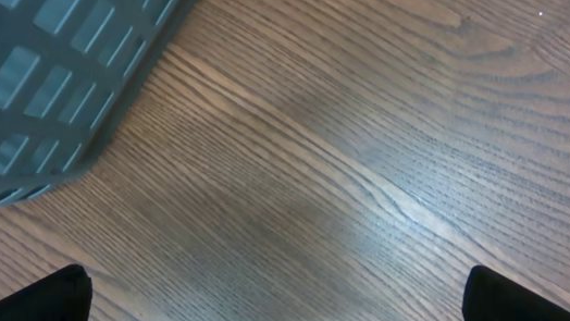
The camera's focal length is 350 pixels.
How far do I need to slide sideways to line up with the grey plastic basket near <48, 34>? Left by 3.5 in
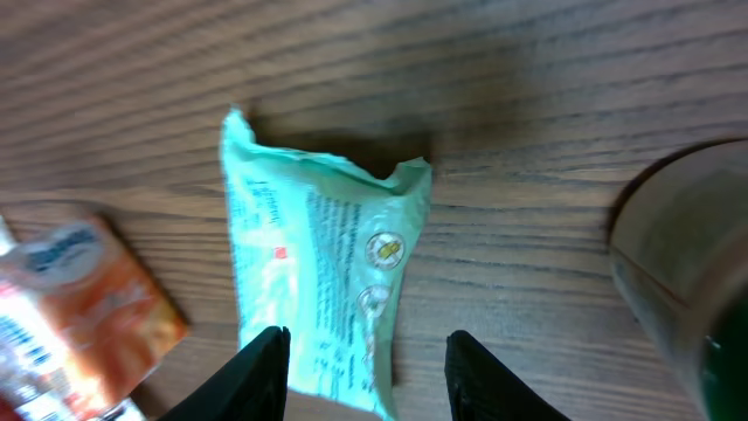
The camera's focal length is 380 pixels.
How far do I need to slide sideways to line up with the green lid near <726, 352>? Right by 2.7 in
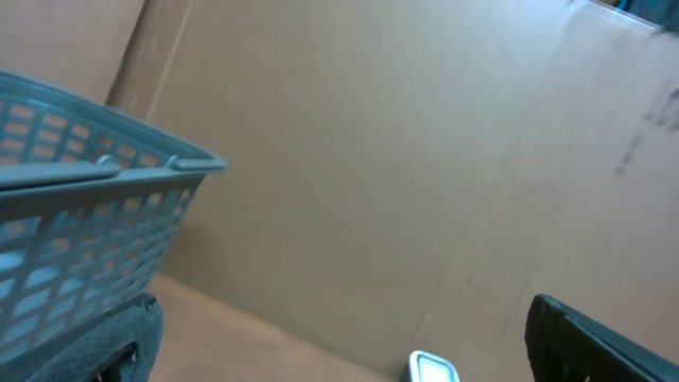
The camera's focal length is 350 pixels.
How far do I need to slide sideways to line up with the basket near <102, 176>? Left by 6.7 in
